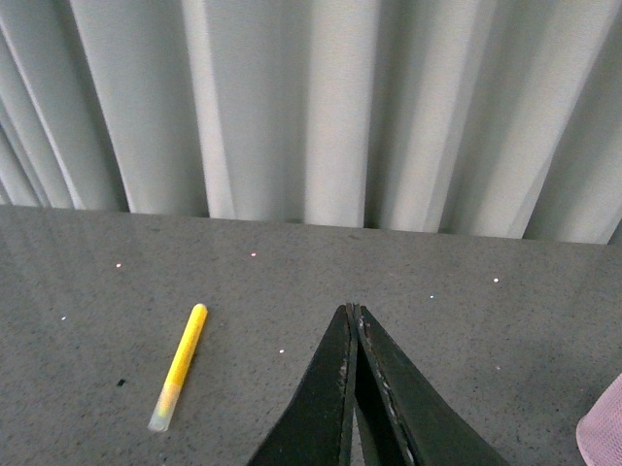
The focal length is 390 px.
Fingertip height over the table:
23.1 centimeters.
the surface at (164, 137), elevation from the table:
12.3 centimeters.
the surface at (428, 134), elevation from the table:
15.3 centimeters.
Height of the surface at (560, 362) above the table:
0.0 centimeters.
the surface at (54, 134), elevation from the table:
13.1 centimeters.
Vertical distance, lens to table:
30.4 centimeters.
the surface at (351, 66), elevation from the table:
23.0 centimeters.
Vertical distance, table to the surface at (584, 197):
7.5 centimeters.
